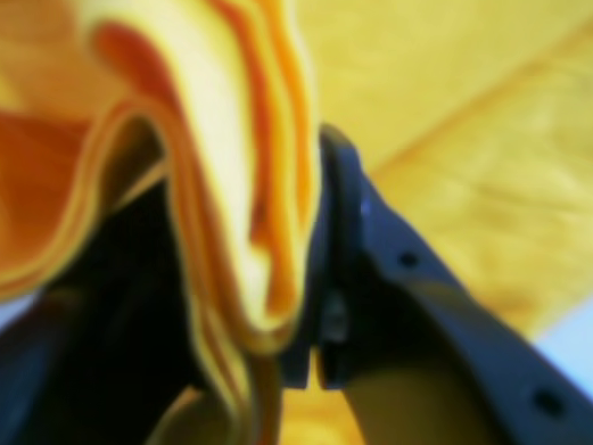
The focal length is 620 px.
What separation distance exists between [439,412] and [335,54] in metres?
0.139

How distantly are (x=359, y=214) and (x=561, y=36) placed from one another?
0.156m

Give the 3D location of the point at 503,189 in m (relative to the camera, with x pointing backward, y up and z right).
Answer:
(-0.203, 0.011, 0.066)

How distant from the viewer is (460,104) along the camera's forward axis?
8.05 inches

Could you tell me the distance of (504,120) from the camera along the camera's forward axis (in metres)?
0.206

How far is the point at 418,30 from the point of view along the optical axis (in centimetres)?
19.9

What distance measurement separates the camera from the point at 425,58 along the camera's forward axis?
200mm

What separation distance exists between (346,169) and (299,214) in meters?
0.012

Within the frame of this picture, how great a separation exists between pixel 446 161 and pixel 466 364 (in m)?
0.142

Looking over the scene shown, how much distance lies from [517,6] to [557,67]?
2.5 centimetres

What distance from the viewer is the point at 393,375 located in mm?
86

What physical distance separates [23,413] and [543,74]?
7.82 inches

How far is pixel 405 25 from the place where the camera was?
0.197 m

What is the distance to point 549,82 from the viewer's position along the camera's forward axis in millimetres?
211

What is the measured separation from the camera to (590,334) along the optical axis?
0.218 metres

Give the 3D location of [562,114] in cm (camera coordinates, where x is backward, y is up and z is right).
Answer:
(-20.9, 3.6, 8.8)

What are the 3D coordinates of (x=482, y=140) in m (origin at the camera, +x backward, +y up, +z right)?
(-0.204, 0.027, 0.060)

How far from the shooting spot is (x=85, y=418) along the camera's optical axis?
74 millimetres
